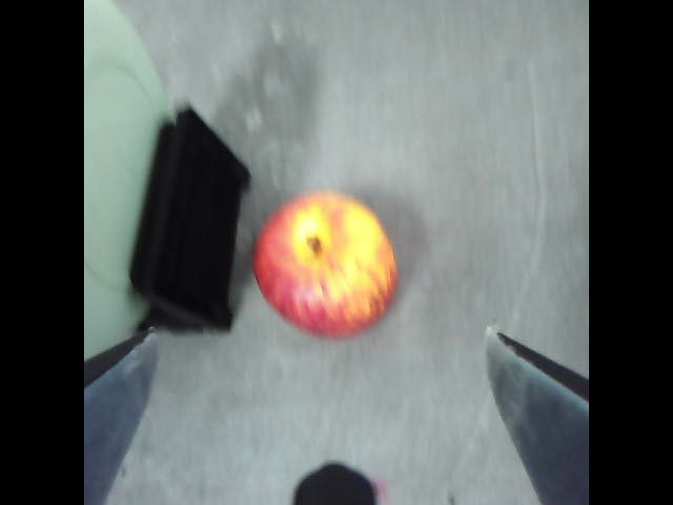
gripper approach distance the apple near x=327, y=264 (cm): 9.7
